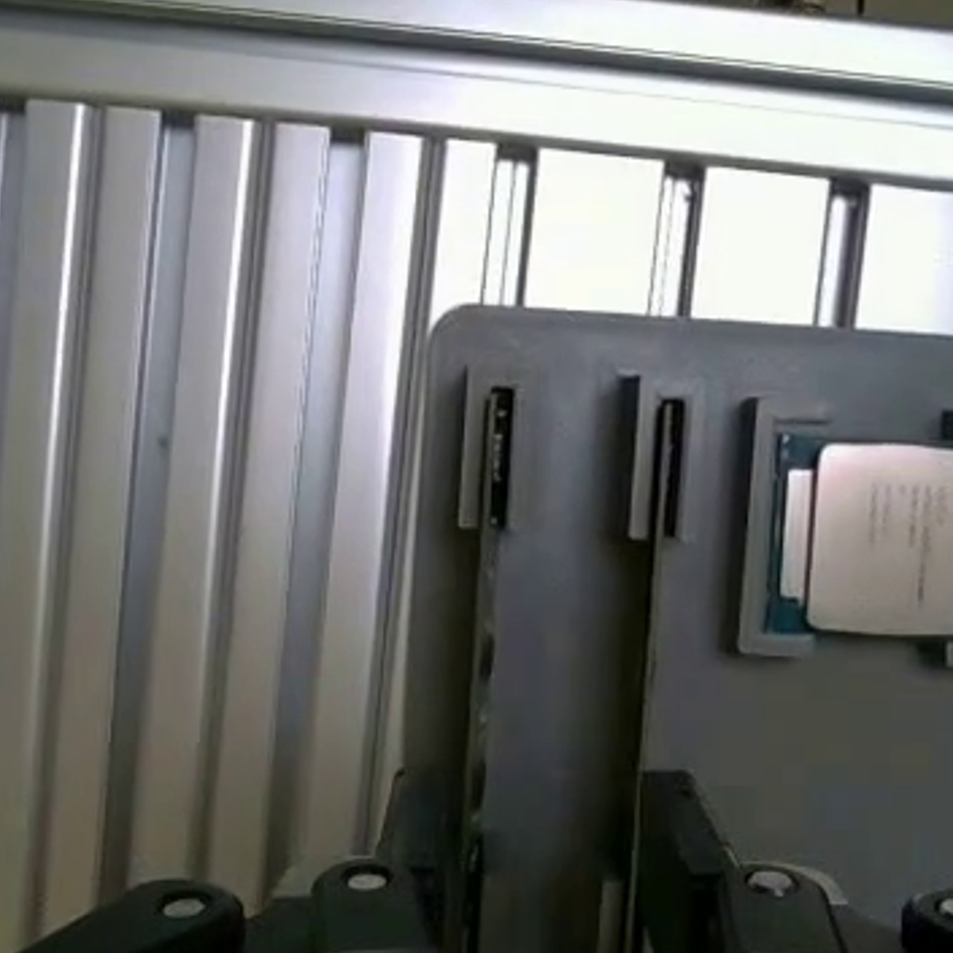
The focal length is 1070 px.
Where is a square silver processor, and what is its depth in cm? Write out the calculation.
Location: (894, 538)
Endpoints: (891, 632), (903, 446)
Size in the image = √((903 − 891)² + (632 − 446)²) = 186 px
True size ≈ 4.1 cm
Distance from the camera = focal length × true size ÷ size in the image = 1070 × 4.1 ÷ 186 = 23.6 cm
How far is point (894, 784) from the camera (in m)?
0.251
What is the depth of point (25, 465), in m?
0.253
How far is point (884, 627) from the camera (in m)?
0.235
